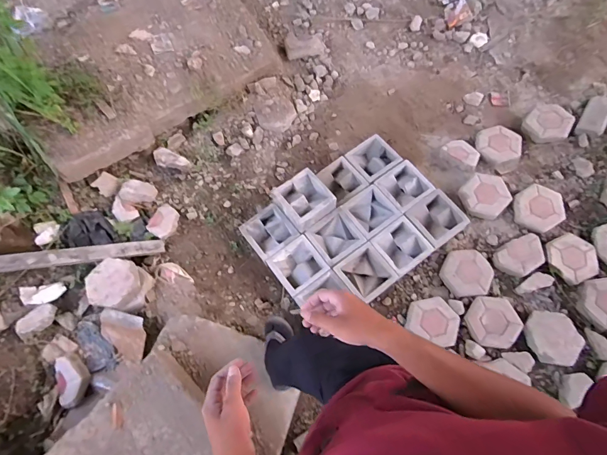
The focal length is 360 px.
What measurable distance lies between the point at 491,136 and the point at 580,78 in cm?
59.1

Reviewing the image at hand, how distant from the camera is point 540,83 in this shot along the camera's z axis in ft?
6.100

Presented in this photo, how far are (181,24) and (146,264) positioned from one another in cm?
114.2

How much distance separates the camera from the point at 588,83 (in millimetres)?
1806

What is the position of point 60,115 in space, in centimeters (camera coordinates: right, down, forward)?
(-96.1, -44.0, 141.4)

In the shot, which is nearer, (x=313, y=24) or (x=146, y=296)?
(x=146, y=296)

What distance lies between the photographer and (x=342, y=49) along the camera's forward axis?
2038 millimetres

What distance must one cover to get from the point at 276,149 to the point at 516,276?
127.0 cm

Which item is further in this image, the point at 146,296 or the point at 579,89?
the point at 579,89

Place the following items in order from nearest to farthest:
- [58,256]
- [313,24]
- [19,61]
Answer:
[19,61], [58,256], [313,24]

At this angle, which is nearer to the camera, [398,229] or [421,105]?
[398,229]

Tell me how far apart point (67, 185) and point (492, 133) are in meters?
2.016

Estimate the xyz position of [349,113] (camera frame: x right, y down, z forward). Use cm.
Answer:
(24.8, -61.2, 192.2)

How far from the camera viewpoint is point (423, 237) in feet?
5.168

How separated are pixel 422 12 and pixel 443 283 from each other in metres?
1.610

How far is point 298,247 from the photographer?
156.7 centimetres

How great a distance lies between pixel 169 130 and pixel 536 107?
6.069 ft

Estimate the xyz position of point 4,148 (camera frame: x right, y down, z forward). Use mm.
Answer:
(-1171, -308, 1401)

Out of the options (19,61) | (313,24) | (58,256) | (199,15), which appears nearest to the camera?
(19,61)

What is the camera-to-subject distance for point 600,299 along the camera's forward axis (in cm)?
153.3

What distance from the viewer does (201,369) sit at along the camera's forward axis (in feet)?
4.538

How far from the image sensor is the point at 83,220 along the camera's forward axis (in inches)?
63.79

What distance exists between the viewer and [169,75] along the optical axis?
1613 millimetres
